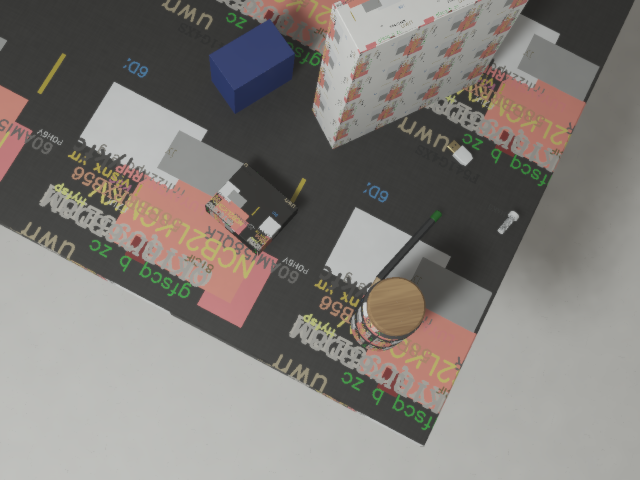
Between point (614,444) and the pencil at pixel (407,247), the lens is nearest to the pencil at pixel (407,247).
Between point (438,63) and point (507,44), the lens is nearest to point (438,63).
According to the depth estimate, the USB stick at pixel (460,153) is 1104 mm from the camera.
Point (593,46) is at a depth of 1160 mm.
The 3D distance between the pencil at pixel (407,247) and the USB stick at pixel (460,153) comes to 135 mm.
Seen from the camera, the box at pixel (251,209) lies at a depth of 1049 mm.
